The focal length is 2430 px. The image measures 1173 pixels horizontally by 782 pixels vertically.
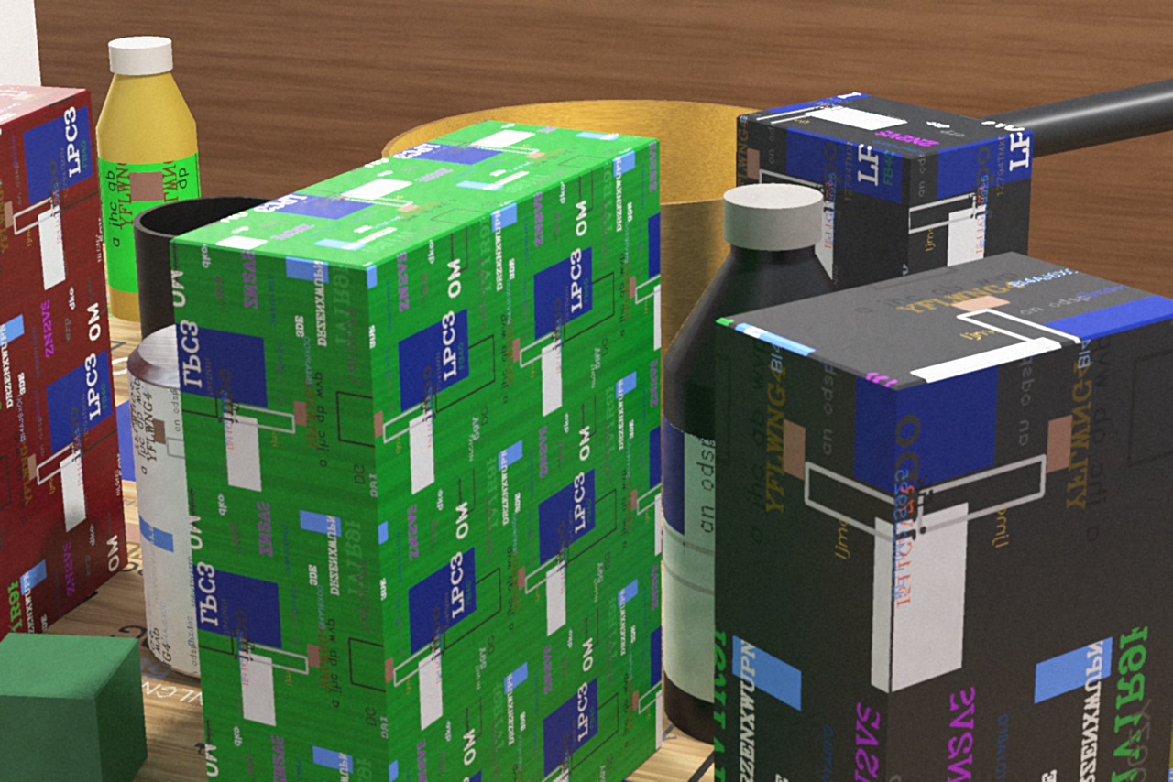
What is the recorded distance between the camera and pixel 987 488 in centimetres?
57.1

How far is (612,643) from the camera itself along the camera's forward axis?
725 millimetres

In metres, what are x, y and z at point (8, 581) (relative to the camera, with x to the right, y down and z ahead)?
(-0.197, 0.065, 0.829)

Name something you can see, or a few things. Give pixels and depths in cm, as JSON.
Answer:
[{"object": "bottle", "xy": [141, 155], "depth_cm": 117.8}]

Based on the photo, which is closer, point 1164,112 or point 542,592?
point 542,592

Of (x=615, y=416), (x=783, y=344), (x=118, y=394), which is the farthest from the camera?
(x=118, y=394)

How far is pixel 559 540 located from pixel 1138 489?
167mm

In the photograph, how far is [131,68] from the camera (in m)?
1.174

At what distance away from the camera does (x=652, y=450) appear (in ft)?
2.391

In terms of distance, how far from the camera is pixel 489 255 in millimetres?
628

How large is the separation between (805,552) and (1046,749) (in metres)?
0.084

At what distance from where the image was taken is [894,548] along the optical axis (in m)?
0.558

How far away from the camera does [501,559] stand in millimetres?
657

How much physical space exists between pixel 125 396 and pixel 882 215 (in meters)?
0.418

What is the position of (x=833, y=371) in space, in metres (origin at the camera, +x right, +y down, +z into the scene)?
(0.057, -0.005, 0.562)

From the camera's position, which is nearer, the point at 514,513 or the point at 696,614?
the point at 514,513

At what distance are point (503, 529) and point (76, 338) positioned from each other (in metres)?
0.264

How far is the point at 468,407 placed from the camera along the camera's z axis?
2.066ft
